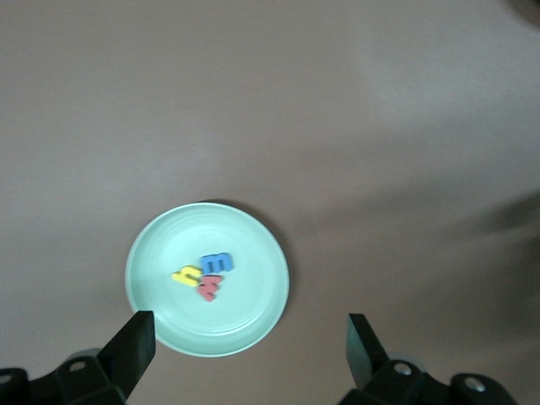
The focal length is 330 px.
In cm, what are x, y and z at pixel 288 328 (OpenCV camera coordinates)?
(2.1, 16.5, 43.9)

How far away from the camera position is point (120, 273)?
1.413 ft

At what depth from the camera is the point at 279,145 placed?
40.5 centimetres

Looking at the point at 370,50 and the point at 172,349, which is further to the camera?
the point at 172,349

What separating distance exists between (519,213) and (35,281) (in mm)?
640

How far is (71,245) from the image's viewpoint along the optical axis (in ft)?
1.40

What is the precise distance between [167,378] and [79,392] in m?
0.42

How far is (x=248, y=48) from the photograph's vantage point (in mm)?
389

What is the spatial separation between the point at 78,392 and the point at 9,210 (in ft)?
1.44

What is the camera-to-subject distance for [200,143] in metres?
0.41

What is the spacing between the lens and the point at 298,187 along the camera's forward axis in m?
0.41

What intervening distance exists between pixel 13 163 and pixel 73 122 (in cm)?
9.5

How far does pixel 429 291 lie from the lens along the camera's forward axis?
0.43 m

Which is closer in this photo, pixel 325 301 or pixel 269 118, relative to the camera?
pixel 269 118

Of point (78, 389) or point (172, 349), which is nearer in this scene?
point (78, 389)

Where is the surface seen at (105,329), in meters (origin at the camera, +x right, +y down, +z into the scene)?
(-0.227, 0.168, 0.442)

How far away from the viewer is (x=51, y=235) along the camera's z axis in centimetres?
42.3

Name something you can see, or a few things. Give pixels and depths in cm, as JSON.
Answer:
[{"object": "green plate", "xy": [152, 252], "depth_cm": 41.7}]
